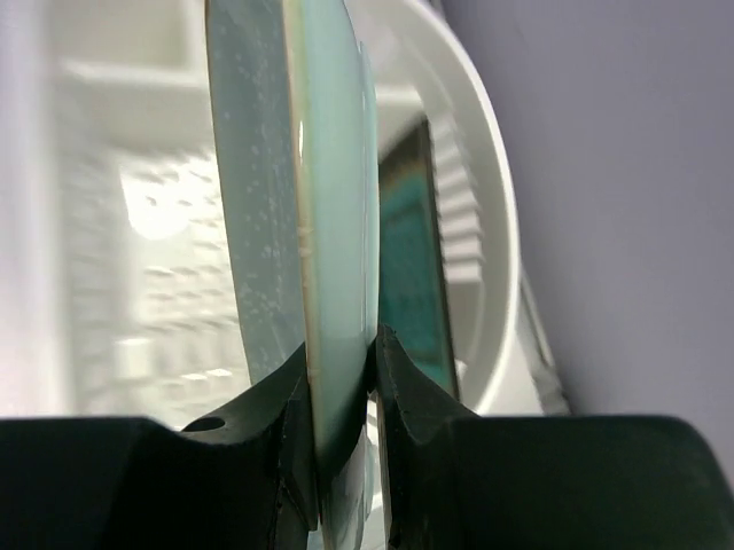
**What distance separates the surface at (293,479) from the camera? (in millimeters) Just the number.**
71

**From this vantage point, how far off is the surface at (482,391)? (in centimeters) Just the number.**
35.7

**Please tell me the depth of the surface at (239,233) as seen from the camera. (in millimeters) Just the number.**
166

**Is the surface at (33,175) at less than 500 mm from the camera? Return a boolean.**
true

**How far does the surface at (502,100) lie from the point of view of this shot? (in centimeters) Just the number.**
55.7

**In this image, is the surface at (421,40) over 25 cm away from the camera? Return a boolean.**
true

